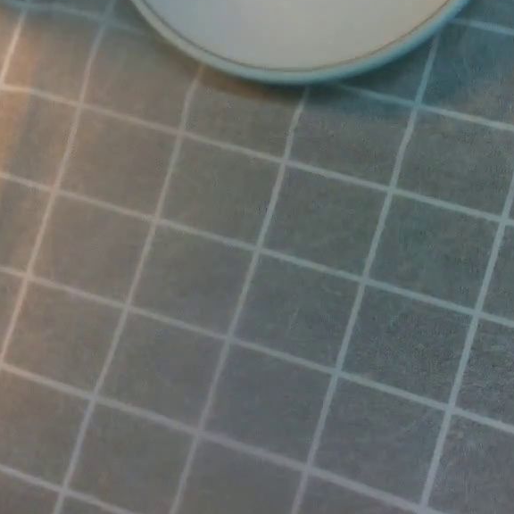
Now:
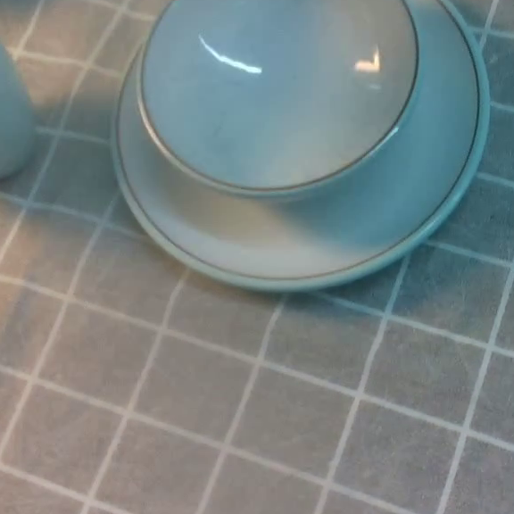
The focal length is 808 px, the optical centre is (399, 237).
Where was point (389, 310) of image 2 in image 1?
[419, 98]
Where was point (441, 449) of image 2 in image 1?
[479, 240]
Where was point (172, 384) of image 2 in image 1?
[197, 188]
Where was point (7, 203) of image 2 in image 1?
[5, 7]
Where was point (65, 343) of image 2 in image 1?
[83, 152]
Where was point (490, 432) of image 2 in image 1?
out of view
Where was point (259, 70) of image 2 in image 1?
out of view
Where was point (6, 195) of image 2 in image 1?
out of view
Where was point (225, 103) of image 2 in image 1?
out of view
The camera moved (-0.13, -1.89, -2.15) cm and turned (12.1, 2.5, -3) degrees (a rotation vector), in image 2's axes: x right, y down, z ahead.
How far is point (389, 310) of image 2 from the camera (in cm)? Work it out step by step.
In image 1: (419, 98)
Lens distortion: small
Corrected for the turn = (419, 98) rotated by (-12.1, -2.5, 3) degrees = (386, 270)
Disparity in y = 270 - 310 = -40 px
Pixels from centre = 270 - 237 = 33 px
Depth = (focal length × move down - pixels from centre × move ahead) / disparity = (808 × (-1.89) - 33 × (-2.15)) / (-40) = (-1527.12 - (-70.95)) / (-40) = -1456.17 / (-40) = 36.4 cm
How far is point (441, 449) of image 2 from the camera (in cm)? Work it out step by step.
In image 1: (479, 240)
Lens distortion: small
Corrected for the turn = (479, 240) rotated by (-12.1, -2.5, 3) degrees = (440, 416)
Disparity in y = 416 - 449 = -33 px
Pixels from centre = 416 - 237 = 179 px
Depth = (focal length × move down - pixels from centre × move ahead) / disparity = (808 × (-1.89) - 179 × (-2.15)) / (-33) = (-1527.12 - (-384.85)) / (-33) = -1142.27 / (-33) = 34.6 cm
